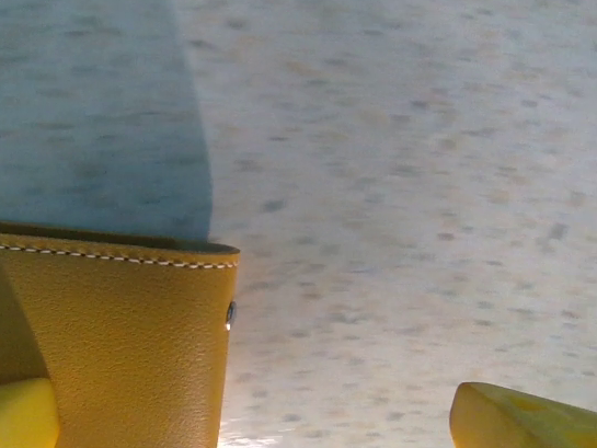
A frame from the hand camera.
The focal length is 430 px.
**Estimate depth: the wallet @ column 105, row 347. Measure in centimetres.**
9.1 cm

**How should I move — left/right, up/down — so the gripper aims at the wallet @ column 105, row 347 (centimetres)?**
3.2 cm left / 1.2 cm up

